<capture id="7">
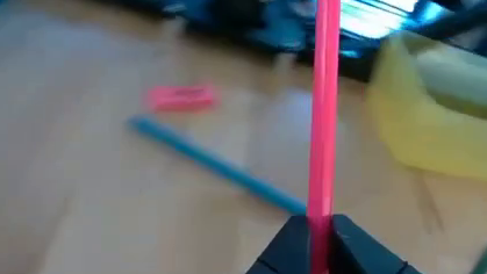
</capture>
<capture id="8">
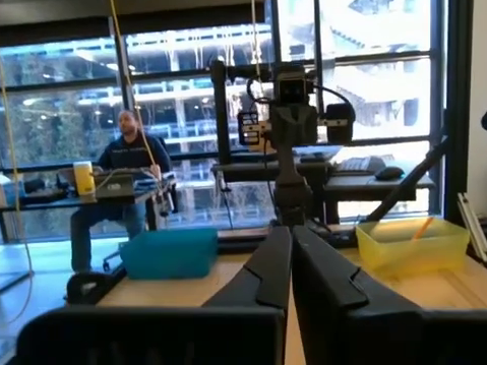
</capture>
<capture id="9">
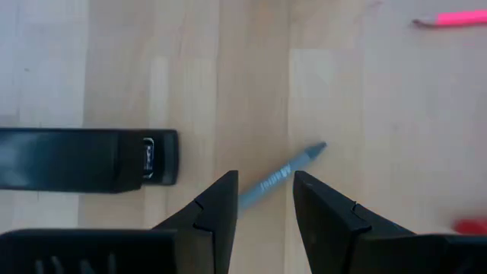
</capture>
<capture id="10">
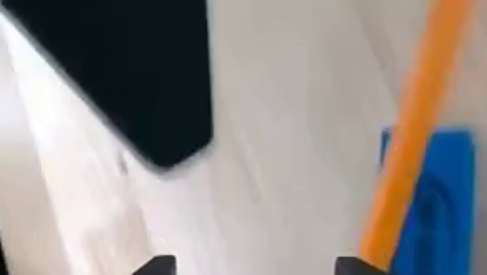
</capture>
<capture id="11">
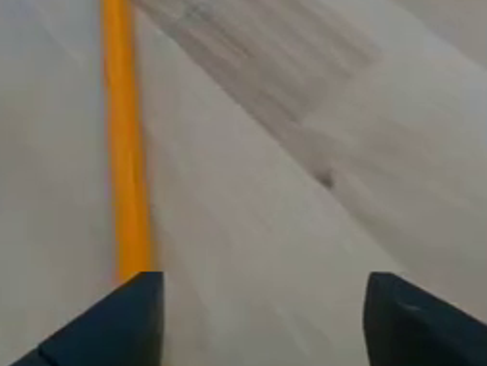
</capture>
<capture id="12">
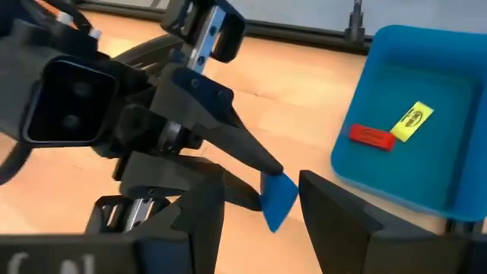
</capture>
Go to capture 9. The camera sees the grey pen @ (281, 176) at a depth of 160mm.
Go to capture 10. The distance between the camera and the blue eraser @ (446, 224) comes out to 127mm.
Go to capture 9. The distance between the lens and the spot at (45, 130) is 116mm.
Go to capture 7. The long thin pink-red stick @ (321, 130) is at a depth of 111mm.
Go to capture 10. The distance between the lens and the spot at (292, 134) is 158mm.
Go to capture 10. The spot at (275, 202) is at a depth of 161mm.
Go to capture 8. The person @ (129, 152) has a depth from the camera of 2494mm.
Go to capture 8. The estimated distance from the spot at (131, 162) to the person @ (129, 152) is 85mm.
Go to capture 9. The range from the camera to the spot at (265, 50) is 164mm.
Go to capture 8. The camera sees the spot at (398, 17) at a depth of 3057mm.
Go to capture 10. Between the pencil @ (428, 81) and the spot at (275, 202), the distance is 55mm.
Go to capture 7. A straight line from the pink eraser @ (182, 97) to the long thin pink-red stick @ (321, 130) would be 195mm long.
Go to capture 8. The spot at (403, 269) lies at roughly 583mm from the camera.
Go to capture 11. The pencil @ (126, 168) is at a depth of 145mm.
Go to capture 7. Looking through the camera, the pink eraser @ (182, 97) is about 292mm away.
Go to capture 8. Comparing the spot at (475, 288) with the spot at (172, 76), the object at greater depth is the spot at (172, 76).
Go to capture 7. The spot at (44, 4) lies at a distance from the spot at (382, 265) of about 360mm.
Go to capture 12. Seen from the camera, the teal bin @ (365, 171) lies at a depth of 297mm.
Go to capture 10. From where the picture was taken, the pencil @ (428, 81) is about 133mm away.
